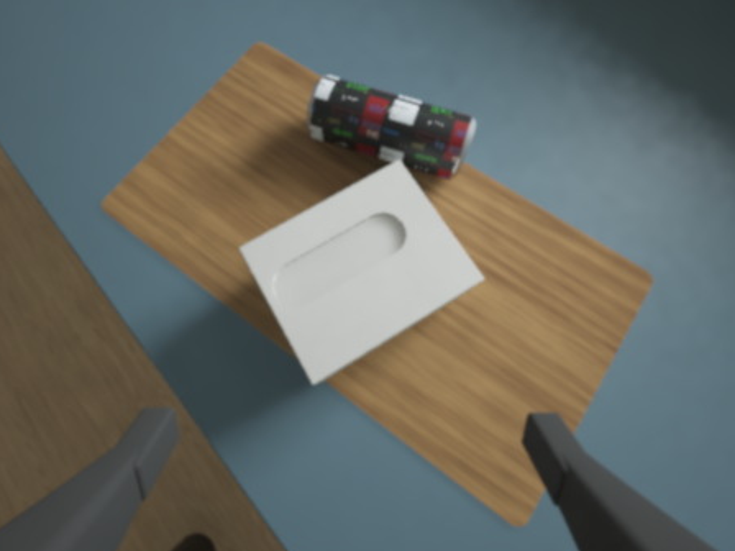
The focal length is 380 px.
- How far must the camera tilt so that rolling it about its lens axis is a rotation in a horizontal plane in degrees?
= 14
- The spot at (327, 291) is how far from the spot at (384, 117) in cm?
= 14.8
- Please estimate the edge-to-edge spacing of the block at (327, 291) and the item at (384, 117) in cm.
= 2.3
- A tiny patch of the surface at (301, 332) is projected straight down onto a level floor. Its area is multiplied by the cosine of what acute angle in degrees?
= 0
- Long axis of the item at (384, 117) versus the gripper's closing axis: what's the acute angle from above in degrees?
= 19
